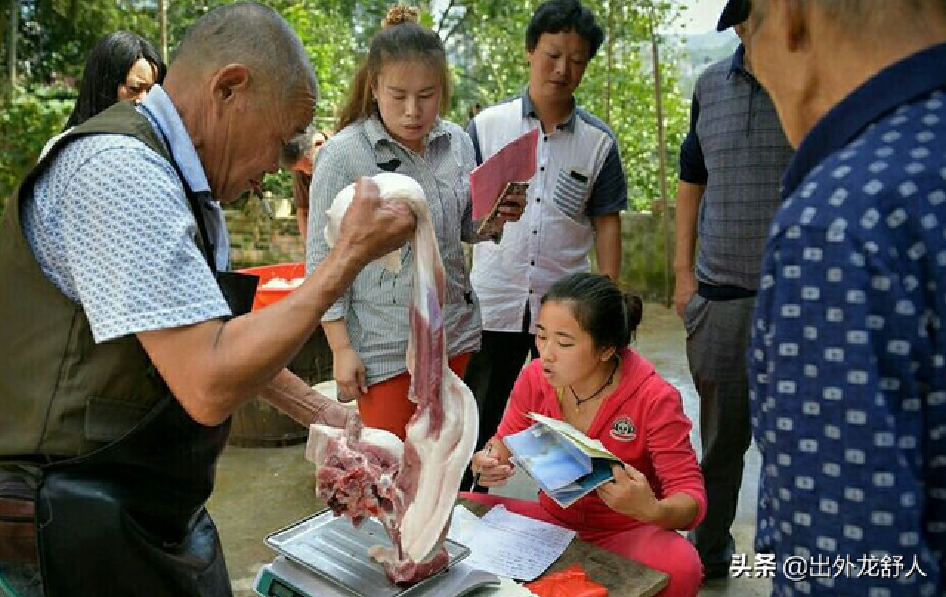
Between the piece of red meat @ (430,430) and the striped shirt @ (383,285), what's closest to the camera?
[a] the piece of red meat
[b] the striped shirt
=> [a] the piece of red meat
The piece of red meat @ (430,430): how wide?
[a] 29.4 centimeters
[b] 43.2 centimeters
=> [a] 29.4 centimeters
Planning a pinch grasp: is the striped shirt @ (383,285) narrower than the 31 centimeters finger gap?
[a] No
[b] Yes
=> [a] No
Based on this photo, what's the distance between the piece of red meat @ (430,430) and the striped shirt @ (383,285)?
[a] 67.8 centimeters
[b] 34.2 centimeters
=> [a] 67.8 centimeters
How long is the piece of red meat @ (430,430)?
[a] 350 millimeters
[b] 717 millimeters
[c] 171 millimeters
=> [b] 717 millimeters
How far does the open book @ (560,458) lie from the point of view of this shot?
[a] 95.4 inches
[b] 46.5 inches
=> [a] 95.4 inches
